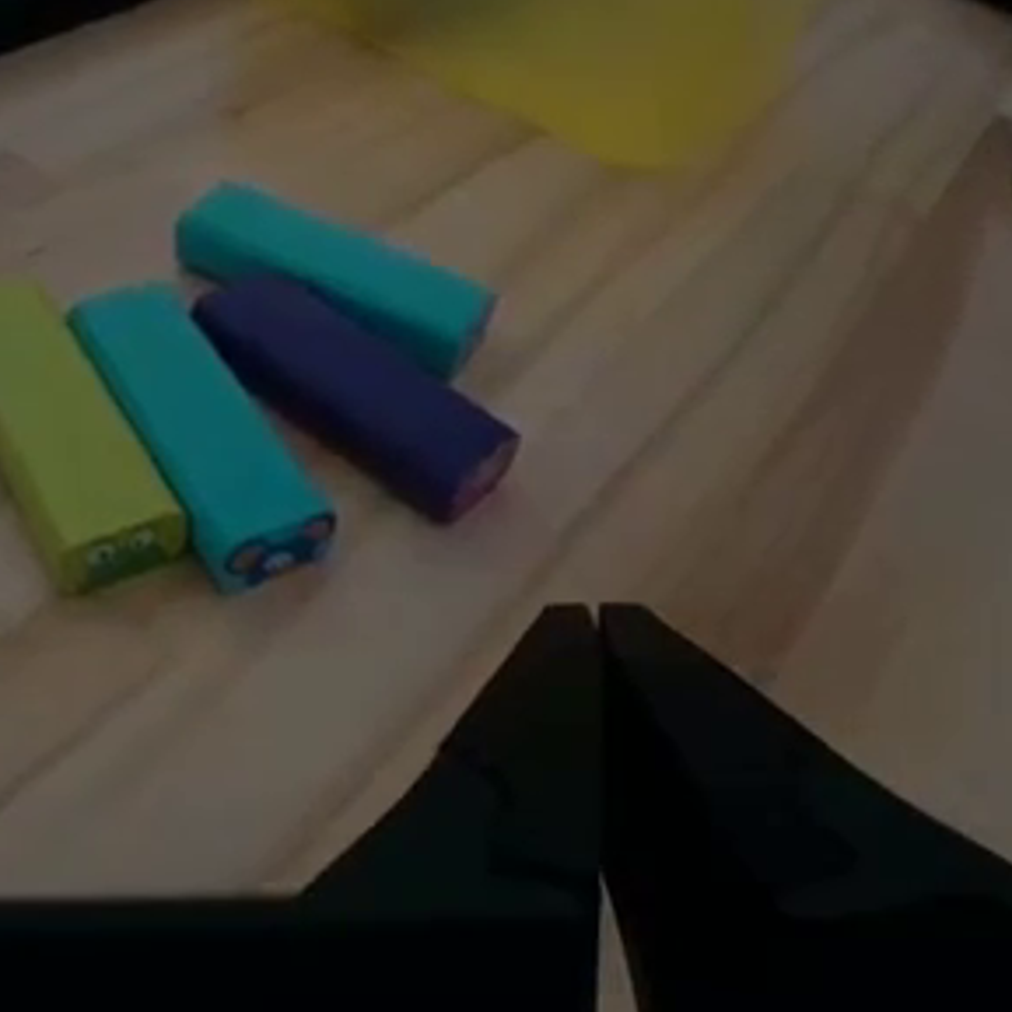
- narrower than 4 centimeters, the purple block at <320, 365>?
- yes
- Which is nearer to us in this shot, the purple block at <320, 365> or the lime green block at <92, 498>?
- The nearer one is the lime green block.
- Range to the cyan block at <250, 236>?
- About 0.272 meters from the camera.
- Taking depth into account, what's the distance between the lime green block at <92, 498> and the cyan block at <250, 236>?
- Best guess: 0.089 meters.
